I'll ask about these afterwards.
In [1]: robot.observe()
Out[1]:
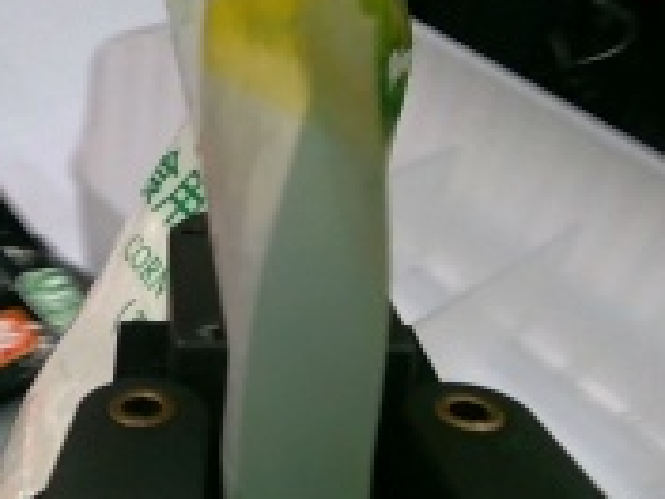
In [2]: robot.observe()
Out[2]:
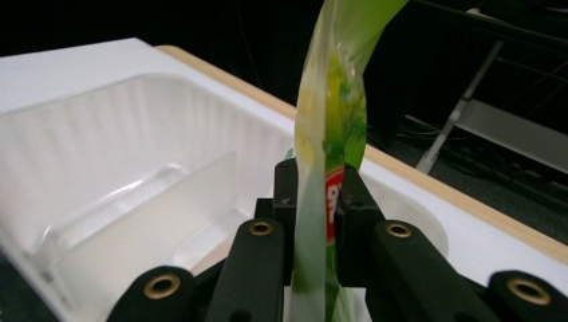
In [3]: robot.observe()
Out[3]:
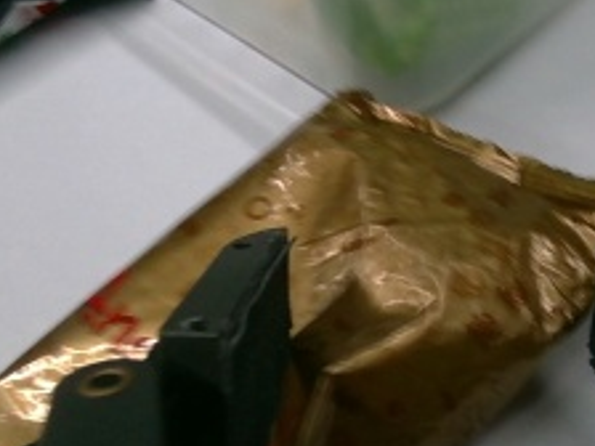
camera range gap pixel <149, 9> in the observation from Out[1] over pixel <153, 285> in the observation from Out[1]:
37.4 cm
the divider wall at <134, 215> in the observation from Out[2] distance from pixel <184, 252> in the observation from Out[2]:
6.3 cm
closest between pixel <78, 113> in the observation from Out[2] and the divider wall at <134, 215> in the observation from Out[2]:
the divider wall at <134, 215> in the observation from Out[2]
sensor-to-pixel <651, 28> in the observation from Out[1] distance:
176.9 cm
